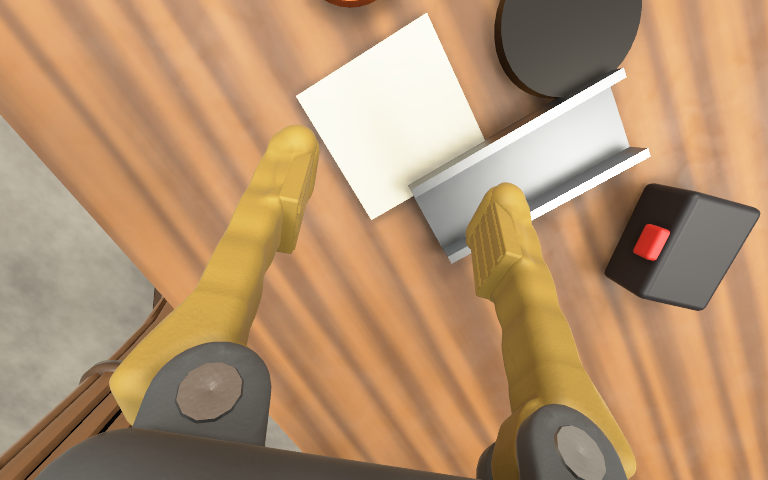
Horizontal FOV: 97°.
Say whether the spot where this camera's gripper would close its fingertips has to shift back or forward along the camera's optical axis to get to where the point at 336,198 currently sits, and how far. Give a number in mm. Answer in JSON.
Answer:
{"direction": "forward", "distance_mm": 152}

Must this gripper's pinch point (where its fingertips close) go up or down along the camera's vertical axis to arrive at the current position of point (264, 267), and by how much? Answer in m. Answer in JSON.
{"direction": "down", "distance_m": 0.027}

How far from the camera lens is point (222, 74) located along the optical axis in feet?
0.831

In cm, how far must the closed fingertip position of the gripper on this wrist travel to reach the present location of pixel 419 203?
15.1

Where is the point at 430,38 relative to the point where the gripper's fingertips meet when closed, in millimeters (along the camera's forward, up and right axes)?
(113, 125, 28)

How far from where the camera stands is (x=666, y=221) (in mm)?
266

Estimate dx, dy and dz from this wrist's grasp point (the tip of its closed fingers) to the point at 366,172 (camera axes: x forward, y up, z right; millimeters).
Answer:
(141, 34, -20)

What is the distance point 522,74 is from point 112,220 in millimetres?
341

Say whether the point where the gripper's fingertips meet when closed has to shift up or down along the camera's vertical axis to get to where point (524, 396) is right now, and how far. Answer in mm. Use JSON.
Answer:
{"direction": "down", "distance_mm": 56}

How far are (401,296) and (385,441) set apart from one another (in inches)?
6.85

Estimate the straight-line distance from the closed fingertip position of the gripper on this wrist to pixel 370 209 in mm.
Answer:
151

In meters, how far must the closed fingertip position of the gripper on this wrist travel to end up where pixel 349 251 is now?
0.173

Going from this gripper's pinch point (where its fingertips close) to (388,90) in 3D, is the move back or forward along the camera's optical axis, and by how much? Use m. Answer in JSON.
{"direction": "forward", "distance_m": 0.123}

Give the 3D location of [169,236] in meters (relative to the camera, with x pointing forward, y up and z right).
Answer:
(0.289, 0.003, -0.180)

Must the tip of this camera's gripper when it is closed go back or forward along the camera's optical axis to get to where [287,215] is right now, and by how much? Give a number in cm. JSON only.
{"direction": "back", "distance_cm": 3.6}

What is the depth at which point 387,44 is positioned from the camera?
247 millimetres

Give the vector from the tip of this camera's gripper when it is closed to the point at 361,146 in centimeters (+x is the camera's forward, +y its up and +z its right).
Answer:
(13.4, 5.3, -2.3)

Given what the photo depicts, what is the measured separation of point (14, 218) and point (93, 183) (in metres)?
1.171

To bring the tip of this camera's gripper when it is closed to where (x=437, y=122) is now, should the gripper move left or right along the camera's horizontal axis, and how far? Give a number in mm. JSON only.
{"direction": "right", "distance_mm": 36}

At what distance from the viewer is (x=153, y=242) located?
290 millimetres
